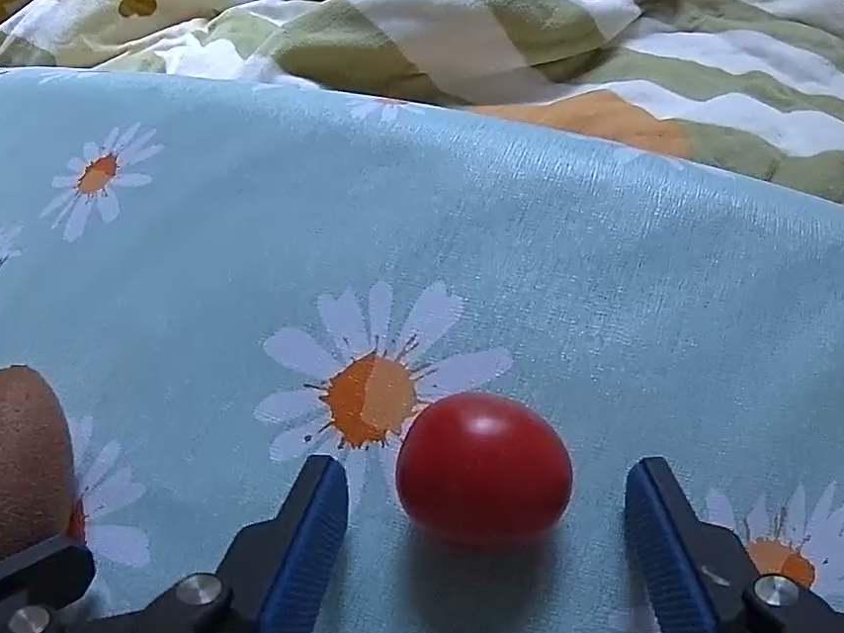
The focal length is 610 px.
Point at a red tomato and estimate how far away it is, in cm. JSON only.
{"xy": [482, 471], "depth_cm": 10.6}
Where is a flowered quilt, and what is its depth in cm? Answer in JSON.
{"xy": [735, 11], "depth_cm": 50.6}
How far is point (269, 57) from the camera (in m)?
0.38
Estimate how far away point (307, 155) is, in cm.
18.2
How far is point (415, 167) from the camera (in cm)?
17.4
